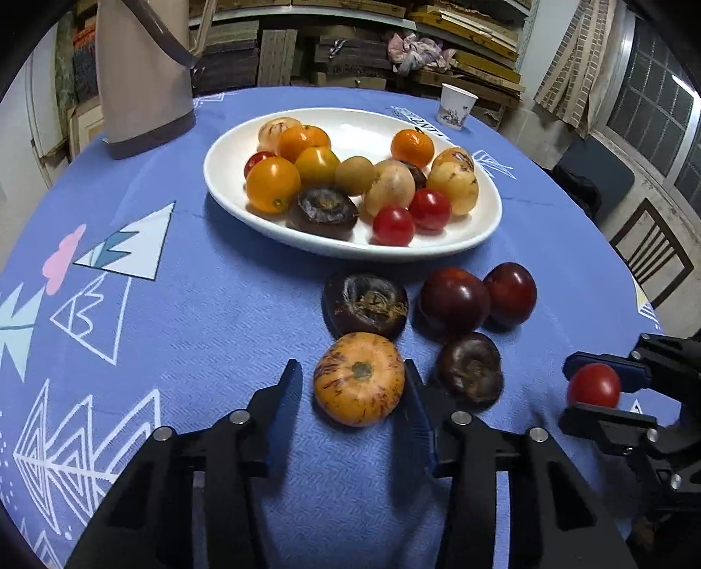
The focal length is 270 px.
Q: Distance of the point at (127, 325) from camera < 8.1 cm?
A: no
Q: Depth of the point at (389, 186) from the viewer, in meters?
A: 0.166 m
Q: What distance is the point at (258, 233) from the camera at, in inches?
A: 7.1 in
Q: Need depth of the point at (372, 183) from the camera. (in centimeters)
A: 17.0 cm
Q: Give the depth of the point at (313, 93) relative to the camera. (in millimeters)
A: 436 mm
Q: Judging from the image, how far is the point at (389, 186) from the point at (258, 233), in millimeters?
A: 96 mm
